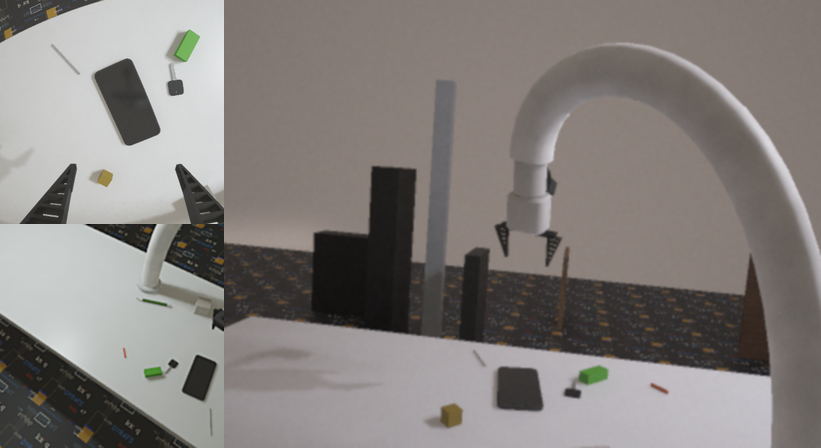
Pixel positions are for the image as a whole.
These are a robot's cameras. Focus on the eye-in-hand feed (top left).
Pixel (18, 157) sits 361 millimetres from the camera.
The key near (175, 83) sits 300 millimetres from the camera.
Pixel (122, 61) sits 295 millimetres from the camera.
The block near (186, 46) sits 271 millimetres from the camera.
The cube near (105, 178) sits 329 millimetres from the camera.
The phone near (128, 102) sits 308 millimetres from the camera.
